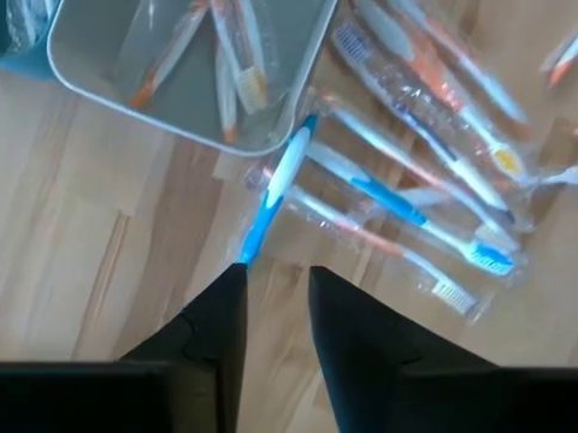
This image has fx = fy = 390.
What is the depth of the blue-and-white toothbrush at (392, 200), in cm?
26.5
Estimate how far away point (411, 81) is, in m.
0.281
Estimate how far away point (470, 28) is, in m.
0.282
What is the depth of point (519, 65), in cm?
28.4
